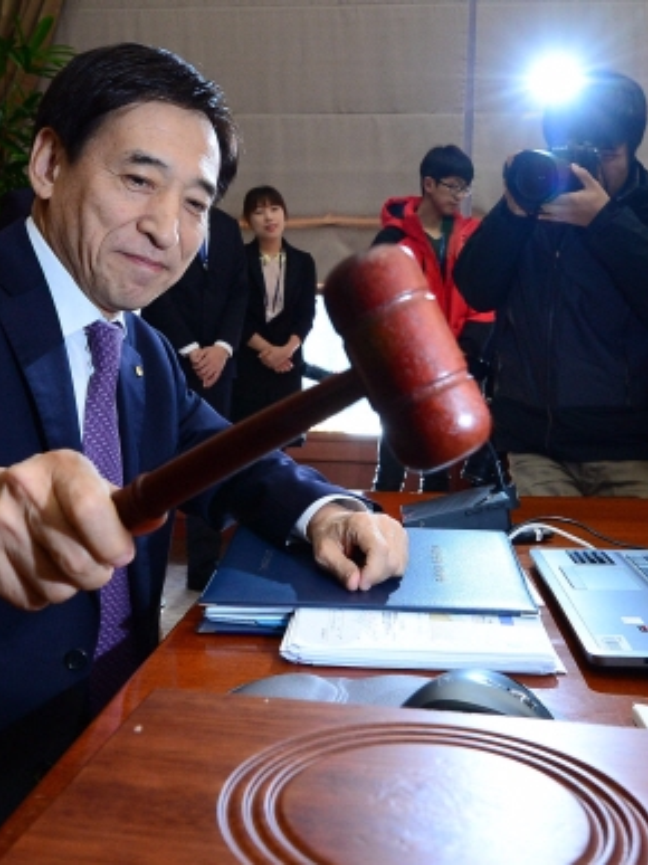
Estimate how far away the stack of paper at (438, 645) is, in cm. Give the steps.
Endpoints: (282, 637), (552, 646)
Actual size ≈ 24.4 cm
Apparent size = √((552 − 282)² + (646 − 637)²) = 270 px
Focal length ≈ 940 px
Distance from the camera = focal length × actual size / apparent size = 940 × 24.4 / 270 = 84.9 cm
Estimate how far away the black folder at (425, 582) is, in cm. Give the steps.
Endpoints: (200, 595), (535, 597)
Actual size ≈ 35.6 cm
Apparent size = √((535 − 200)² + (597 − 595)²) = 335 px
Distance from the camera = focal length × actual size / apparent size = 940 × 35.6 / 335 = 99.9 cm
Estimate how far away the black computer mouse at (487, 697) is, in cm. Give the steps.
Endpoints: (401, 704), (553, 718)
Actual size ≈ 10.3 cm
Apparent size = √((553 − 401)² + (718 − 704)²) = 153 px
Distance from the camera = focal length × actual size / apparent size = 940 × 10.3 / 153 = 63.3 cm
